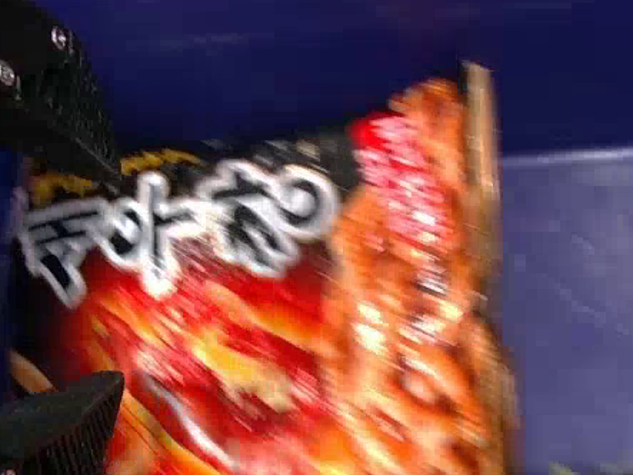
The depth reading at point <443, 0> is 8 inches.
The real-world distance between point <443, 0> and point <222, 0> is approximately 3 inches.
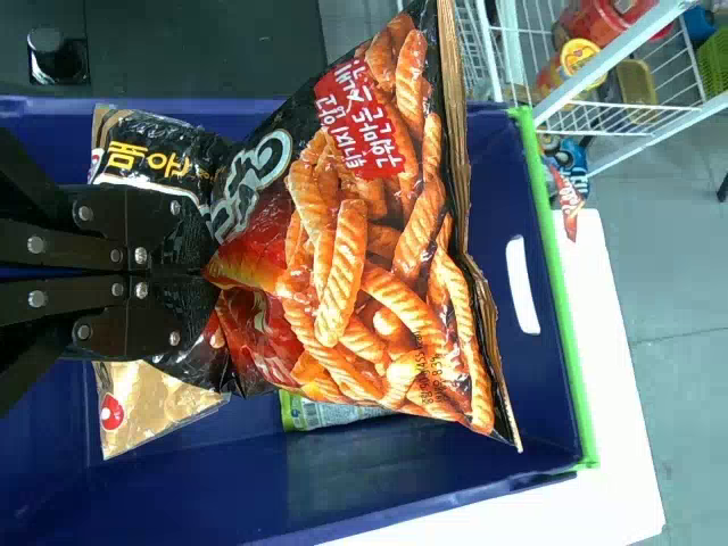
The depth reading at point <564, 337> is 5 inches.
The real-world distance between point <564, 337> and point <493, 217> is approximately 2 inches.
